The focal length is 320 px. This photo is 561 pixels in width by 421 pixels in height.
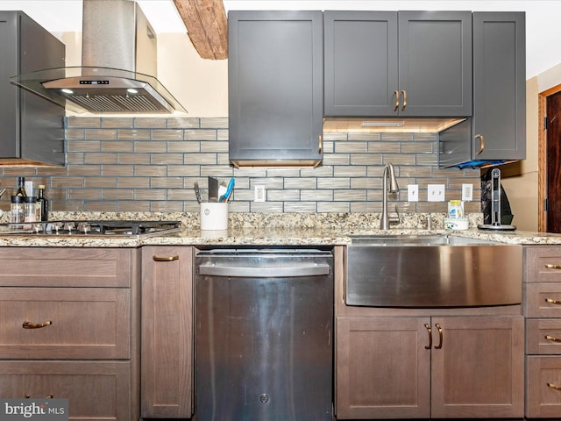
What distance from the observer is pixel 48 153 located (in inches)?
77.1

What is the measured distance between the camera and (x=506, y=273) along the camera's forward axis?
1430mm

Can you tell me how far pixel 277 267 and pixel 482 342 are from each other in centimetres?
99

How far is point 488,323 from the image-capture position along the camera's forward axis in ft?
4.73

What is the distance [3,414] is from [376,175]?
2.28m

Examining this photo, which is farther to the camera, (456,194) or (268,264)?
(456,194)

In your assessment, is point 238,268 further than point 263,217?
No

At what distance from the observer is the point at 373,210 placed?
83.3 inches

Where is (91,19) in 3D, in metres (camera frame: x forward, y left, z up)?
(1.82, 1.08, 1.09)

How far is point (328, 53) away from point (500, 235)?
1.31 metres

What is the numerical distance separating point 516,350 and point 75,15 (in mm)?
3106

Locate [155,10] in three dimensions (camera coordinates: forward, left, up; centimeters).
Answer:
(202, 79, 127)

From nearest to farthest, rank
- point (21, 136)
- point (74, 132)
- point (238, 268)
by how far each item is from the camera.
point (238, 268) < point (21, 136) < point (74, 132)

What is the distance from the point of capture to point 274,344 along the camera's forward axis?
142 centimetres

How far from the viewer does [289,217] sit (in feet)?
6.91

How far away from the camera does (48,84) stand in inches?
64.1

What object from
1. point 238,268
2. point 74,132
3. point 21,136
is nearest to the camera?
point 238,268

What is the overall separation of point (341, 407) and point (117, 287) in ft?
3.74

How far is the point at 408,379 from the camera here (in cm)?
144

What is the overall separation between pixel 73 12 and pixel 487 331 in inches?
117

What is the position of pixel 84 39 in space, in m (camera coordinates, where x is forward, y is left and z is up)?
(1.82, 1.12, 0.98)

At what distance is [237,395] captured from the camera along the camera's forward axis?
142cm

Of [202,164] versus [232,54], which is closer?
[232,54]
